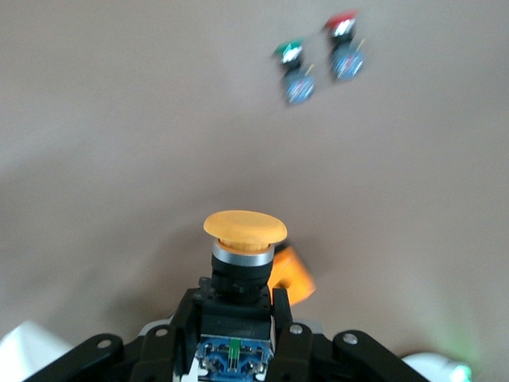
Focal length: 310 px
Give the true size of the yellow button along its longest axis. 4.0 cm.
In this picture, how far from the camera is the yellow button? 14.7 cm.
